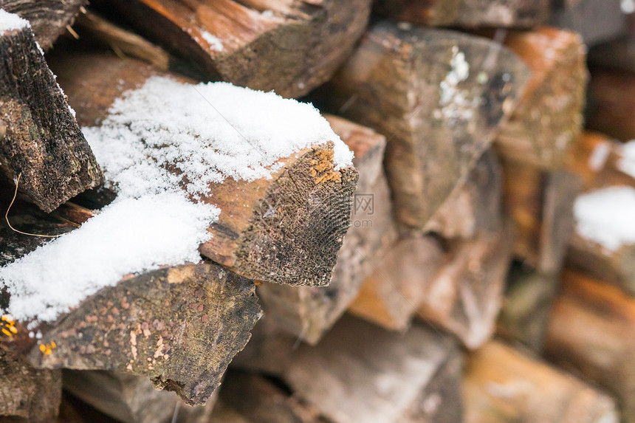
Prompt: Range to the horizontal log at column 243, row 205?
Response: about 38.4 centimeters

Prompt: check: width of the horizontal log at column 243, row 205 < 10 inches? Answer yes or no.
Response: yes

